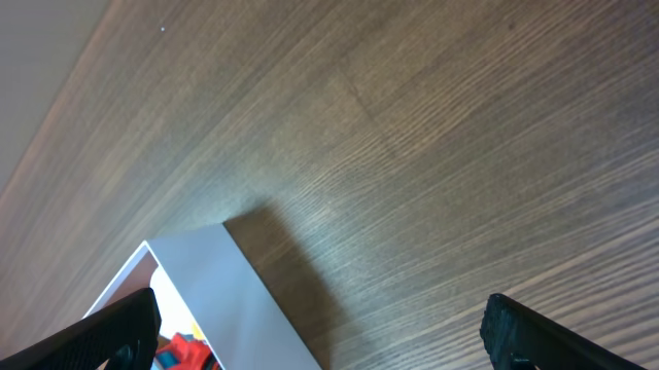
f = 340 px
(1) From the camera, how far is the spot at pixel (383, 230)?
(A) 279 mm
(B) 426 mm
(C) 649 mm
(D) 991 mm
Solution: A
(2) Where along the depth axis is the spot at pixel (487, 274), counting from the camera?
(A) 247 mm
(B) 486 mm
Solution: A
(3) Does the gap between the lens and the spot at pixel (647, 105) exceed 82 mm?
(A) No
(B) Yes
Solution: B
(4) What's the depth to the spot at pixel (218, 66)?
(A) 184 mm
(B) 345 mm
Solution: B
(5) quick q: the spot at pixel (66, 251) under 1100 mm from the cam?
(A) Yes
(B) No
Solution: A
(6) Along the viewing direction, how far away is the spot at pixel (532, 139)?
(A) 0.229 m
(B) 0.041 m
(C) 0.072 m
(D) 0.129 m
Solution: A
